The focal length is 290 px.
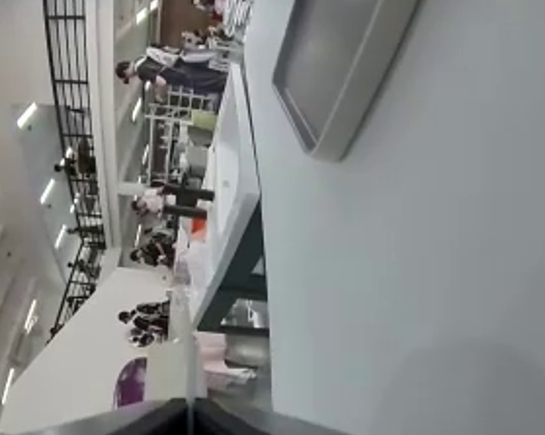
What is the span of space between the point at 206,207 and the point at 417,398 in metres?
1.01

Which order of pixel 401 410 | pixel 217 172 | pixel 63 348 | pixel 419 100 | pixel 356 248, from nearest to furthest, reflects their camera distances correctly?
pixel 401 410
pixel 419 100
pixel 356 248
pixel 217 172
pixel 63 348

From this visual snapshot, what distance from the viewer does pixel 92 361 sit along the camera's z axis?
3.95 meters

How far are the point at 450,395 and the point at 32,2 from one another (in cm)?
639.3

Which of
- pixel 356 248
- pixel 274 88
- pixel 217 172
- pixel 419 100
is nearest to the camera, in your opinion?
pixel 419 100

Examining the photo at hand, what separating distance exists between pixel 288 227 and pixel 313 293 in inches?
5.18

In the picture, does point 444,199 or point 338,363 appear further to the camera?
point 338,363

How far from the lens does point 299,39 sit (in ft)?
1.42

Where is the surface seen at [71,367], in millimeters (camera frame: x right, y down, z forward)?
(-3308, 2538, 3782)

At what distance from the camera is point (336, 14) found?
334 mm

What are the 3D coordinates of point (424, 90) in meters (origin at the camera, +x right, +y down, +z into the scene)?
(0.121, -0.099, 0.227)

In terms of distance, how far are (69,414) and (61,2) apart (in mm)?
6860

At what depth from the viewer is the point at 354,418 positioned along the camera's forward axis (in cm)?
22.6

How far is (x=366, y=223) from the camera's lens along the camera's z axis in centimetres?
28.0

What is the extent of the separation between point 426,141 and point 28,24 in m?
6.30

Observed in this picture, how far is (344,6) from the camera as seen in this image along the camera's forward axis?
316 mm

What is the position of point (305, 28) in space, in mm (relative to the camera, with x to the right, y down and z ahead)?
(59, -275, 413)

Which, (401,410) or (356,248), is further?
(356,248)

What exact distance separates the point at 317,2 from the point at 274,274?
39.5cm

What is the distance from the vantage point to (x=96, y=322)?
4530mm

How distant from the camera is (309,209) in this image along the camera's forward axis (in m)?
0.39

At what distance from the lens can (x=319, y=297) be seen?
1.086 ft

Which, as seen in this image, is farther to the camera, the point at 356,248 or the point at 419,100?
the point at 356,248
